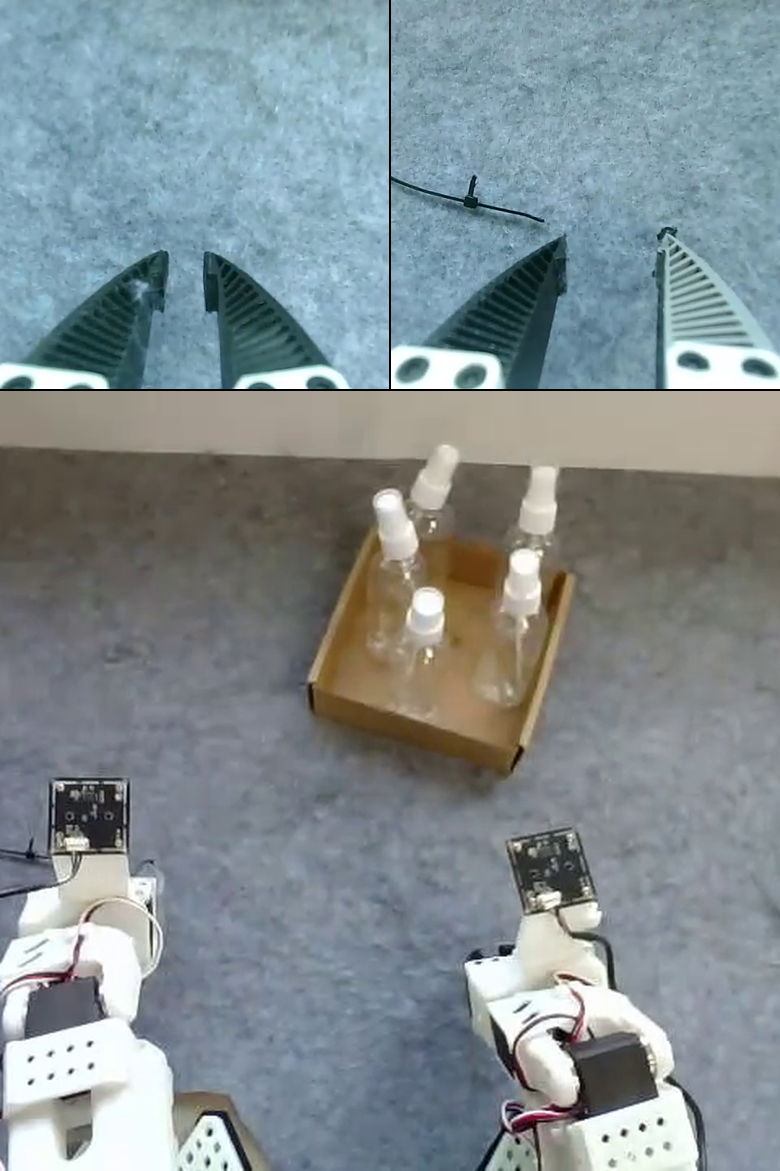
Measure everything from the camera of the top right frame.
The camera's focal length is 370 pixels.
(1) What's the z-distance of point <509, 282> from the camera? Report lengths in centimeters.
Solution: About 10.6 centimeters.
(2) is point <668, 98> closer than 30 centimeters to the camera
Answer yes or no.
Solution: Yes.
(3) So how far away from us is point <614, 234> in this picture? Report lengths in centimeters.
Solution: About 14.2 centimeters.
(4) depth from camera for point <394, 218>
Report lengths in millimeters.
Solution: About 165 millimeters.
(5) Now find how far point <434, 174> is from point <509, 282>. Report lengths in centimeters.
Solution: About 8.4 centimeters.
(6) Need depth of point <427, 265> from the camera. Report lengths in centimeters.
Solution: About 15.5 centimeters.
